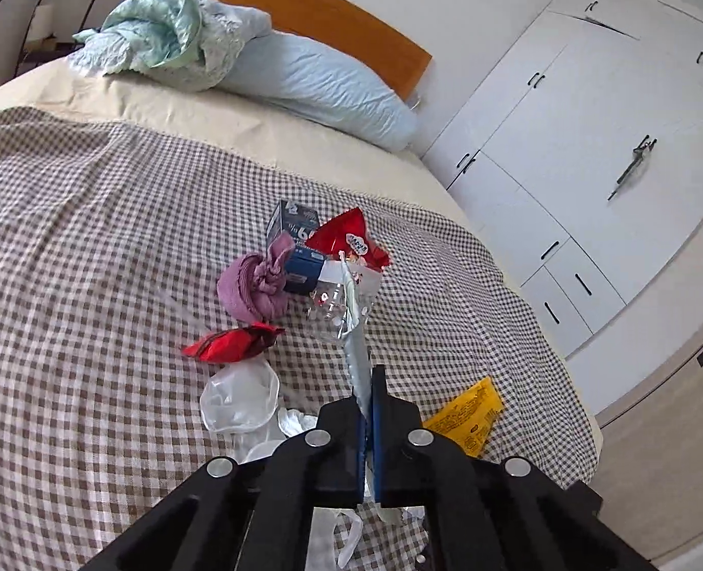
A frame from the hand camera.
Query: How much distance separates the camera from the surface at (607, 226)? Measure in cm. Number only.
Result: 101.7
Query: Distance between the surface at (491, 274) and the surface at (127, 387) please
Measure in cm. Number only.
Result: 85.6
Query: Please tell me the depth of the surface at (491, 274) as seen from the camera. Measure in cm. Number only.
Result: 82.3
Query: whats closer to the camera the surface at (568, 350) or the surface at (281, 299)
Result: surface at (281, 299)
Query: Which of these two is further from the camera: the surface at (109, 236), the surface at (557, 161)?
Result: surface at (557, 161)
Query: So how far away from us is the surface at (127, 387) in this picture? Measure in cm. Number only.
Result: 18.6
Query: Length of the straight line joining the surface at (109, 236) and the surface at (607, 226)? Measure in cm. Number only.
Result: 157.7
